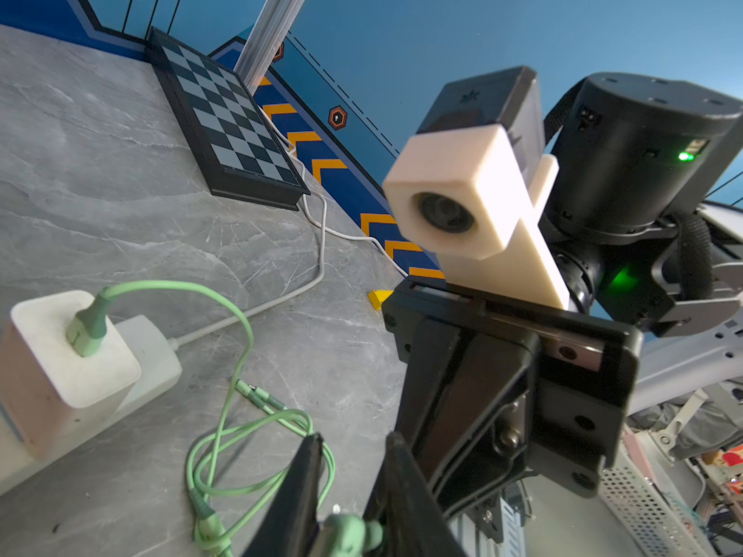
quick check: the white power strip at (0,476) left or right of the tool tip Left
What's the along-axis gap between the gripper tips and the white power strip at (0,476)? About 26 mm
